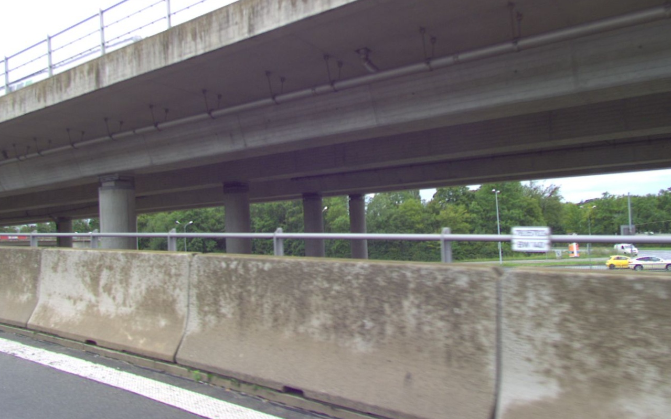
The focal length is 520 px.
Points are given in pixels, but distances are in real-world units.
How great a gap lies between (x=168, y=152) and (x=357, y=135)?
6.14 m

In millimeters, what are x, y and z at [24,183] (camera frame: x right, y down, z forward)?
(-12347, -989, 20256)

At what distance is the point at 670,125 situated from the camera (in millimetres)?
14877

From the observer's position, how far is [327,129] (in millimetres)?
12272

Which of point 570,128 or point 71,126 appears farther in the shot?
point 570,128

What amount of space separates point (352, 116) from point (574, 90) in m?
4.52

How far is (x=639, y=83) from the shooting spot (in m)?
9.18

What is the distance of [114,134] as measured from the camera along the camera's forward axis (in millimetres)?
15985

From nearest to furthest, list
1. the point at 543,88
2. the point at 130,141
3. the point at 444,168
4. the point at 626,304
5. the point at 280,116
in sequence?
the point at 543,88
the point at 280,116
the point at 130,141
the point at 444,168
the point at 626,304

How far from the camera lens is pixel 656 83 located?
363 inches

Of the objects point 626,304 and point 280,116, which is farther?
point 626,304

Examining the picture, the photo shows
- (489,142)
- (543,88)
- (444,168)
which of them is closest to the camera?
(543,88)

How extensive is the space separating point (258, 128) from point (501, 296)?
32.2 metres

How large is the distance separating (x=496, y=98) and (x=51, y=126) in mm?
12269

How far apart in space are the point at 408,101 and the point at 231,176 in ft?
47.8

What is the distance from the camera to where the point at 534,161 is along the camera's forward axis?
24.3 m

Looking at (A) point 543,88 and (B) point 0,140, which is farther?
(B) point 0,140

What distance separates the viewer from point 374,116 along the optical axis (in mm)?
11542

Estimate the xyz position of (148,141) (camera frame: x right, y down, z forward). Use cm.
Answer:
(-568, -200, 1566)

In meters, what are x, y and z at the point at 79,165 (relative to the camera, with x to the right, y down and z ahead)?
(-8.93, -1.49, 17.87)

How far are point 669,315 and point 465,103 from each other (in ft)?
92.7

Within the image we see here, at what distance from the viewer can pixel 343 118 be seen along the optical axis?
12.0m

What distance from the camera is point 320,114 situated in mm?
12227
